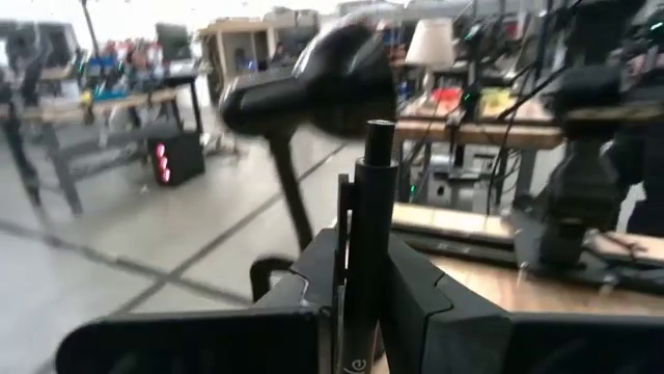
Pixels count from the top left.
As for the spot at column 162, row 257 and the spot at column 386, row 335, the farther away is the spot at column 162, row 257.
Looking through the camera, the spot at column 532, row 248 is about 0.55 m away.
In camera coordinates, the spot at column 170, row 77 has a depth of 3.65 m.
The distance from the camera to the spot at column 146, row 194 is 3.17 m.
